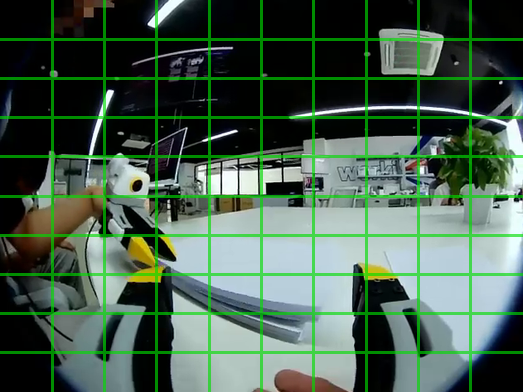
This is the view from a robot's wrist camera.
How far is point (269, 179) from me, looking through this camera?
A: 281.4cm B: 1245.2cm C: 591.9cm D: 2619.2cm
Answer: C
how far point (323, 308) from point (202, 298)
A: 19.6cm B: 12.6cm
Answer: B
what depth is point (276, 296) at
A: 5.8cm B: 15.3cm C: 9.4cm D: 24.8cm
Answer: B
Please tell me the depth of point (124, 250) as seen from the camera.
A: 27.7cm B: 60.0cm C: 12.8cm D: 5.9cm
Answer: A
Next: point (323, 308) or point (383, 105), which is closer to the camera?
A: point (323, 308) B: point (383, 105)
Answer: A
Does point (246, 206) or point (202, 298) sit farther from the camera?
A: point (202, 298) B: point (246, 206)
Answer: B
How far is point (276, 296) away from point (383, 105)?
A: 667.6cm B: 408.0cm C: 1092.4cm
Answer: B
